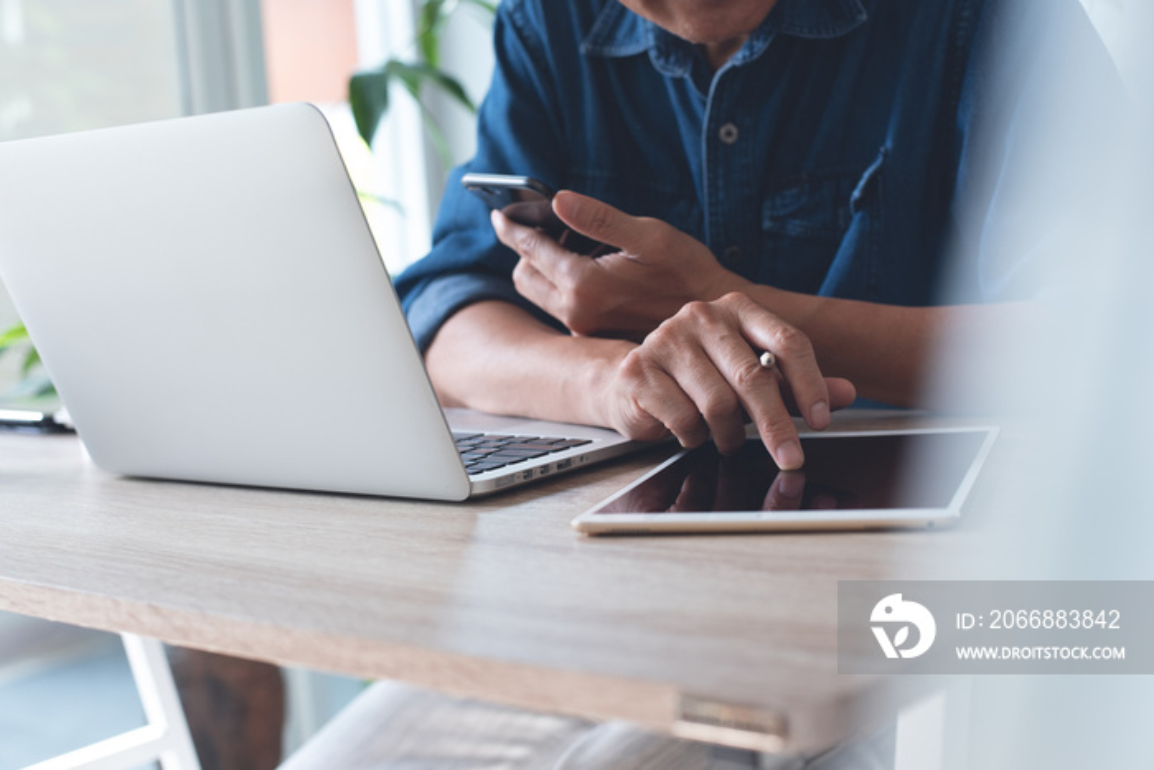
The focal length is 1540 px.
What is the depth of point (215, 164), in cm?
84.1
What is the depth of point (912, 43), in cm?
132.6
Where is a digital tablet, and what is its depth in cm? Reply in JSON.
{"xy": [810, 490], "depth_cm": 81.7}
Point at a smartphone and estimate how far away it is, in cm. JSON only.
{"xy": [530, 208], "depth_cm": 108.9}
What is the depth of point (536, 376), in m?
1.127
